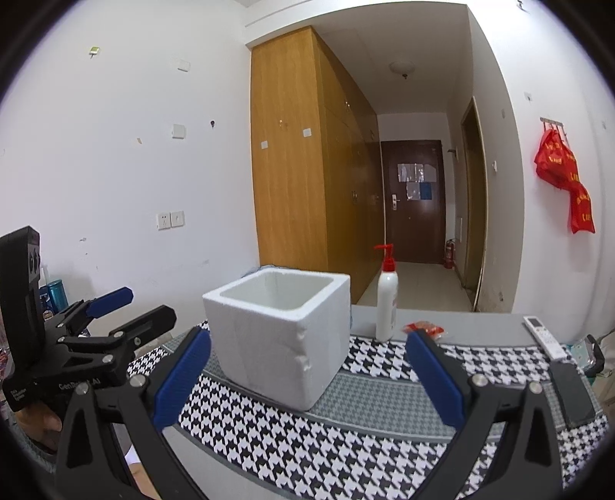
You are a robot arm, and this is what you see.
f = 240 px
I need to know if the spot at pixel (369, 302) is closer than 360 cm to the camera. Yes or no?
yes
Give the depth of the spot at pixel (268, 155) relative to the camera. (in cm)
approx. 161.8 cm
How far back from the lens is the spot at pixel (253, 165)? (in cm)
approx. 169.5 cm
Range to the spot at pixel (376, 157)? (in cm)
approx. 321.9 cm
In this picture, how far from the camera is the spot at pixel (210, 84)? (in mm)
approx. 1187 mm
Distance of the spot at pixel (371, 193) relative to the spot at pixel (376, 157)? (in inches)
approx. 32.1 in
